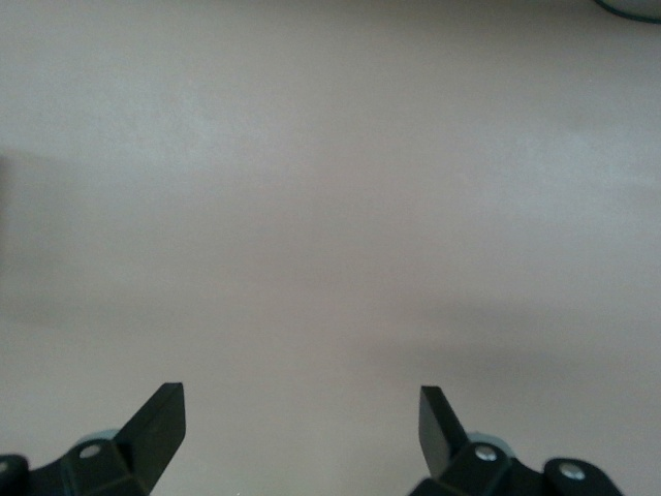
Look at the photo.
distance from camera to the surface at (442, 305), in centimetres? No need to be exact. Return JSON. Answer: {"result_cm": 59}
How far away from the viewer does the surface at (31, 38) sit, in centimetres? No need to be exact. Return JSON. Answer: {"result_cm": 55}
From this vantage point, how far off is the surface at (449, 350), in centimetres? No need to be exact. Return JSON. Answer: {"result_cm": 60}
Give me the depth of the surface at (421, 311). Give it in centimetres. No need to be exact. Return JSON. Answer: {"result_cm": 59}
Tell me how far into the scene the surface at (627, 252) sits, measured from the camera. Give it in centimetres. No need to be exact. Return JSON. Answer: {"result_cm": 58}
Less than 150 centimeters from the camera: is that where the surface at (283, 352) is? Return JSON. Answer: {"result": true}
what depth is the surface at (125, 214) at
Give it in centimetres. No need to be exact. Return JSON. Answer: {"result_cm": 58}
